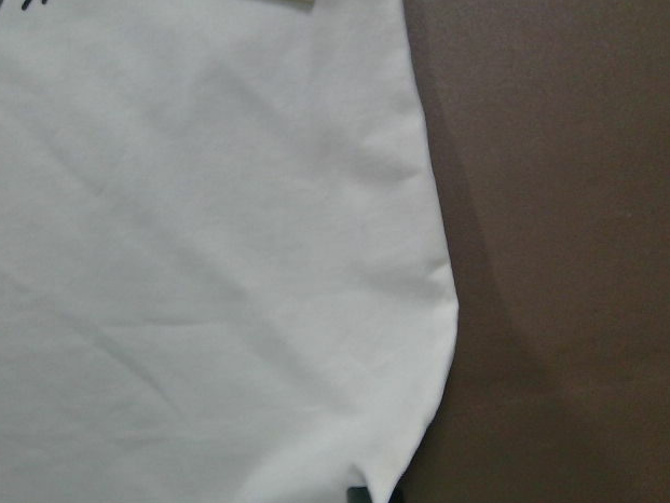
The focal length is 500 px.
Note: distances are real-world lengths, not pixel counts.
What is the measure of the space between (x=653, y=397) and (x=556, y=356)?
0.037 m

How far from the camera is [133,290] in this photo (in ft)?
0.707

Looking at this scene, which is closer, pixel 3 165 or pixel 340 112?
pixel 340 112

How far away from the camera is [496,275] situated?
0.626 ft

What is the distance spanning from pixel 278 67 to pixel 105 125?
3.17 inches

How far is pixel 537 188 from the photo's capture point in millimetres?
188

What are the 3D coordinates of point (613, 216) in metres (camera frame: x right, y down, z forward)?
(0.102, -0.013, 0.183)

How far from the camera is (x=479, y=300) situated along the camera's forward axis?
0.192 m

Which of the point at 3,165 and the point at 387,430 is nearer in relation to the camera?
the point at 387,430

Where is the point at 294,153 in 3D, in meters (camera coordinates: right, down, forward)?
(-0.017, -0.039, 0.201)

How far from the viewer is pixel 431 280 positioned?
192mm

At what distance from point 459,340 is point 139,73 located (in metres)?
0.172

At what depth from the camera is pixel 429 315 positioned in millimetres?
193

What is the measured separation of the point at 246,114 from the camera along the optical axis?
8.04 inches

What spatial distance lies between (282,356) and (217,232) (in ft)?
0.190

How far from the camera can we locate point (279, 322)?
204 mm

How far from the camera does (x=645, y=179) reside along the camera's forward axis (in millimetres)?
181

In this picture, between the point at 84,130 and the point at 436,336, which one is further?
the point at 84,130

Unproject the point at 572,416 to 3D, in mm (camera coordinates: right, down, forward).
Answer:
(89, 62, 188)

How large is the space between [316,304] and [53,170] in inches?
5.19

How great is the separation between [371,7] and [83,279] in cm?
16.7
